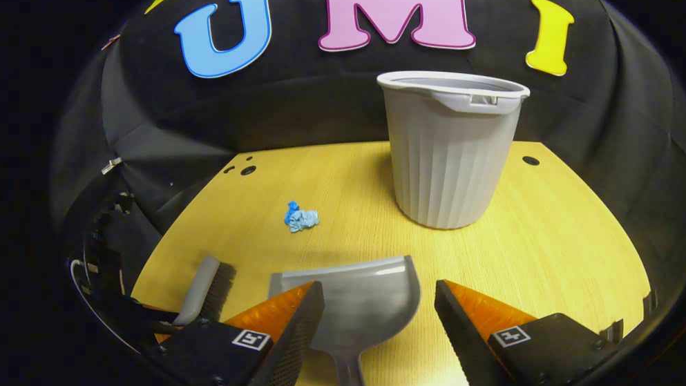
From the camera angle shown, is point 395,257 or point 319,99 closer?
point 395,257

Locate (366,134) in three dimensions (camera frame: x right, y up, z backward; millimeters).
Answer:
(63, 185, -599)

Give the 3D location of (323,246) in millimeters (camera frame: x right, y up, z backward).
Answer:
(-34, -99, -355)

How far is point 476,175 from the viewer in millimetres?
242

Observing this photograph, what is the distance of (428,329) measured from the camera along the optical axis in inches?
7.92

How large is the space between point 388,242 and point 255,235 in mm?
256

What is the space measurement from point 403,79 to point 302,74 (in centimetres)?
27.9

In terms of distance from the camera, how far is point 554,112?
0.371 meters

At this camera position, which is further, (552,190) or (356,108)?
(356,108)

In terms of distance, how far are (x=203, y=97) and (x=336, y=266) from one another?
666mm

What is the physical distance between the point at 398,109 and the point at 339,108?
1.096ft

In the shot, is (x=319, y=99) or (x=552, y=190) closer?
(x=552, y=190)

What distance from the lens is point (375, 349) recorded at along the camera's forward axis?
0.197 m

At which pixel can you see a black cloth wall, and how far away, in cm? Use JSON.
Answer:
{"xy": [318, 108], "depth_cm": 55.6}

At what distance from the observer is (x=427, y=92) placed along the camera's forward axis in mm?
192

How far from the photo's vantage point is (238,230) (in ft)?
1.400

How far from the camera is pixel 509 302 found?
0.189 metres

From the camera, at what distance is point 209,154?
0.701 meters
